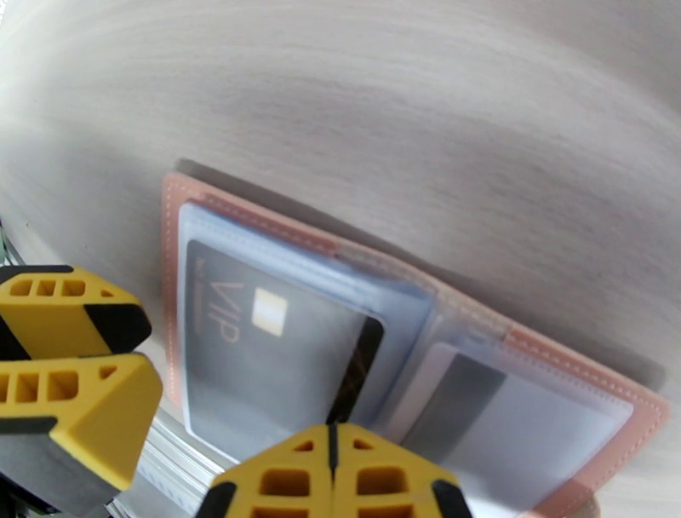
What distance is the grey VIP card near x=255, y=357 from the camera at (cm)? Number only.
10.1
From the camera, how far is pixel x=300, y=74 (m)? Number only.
0.075
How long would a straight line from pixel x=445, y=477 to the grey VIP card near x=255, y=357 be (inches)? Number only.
2.5
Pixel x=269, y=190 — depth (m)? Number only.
0.089
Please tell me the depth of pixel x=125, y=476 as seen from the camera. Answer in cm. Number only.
7.2
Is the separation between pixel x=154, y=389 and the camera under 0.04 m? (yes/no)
No
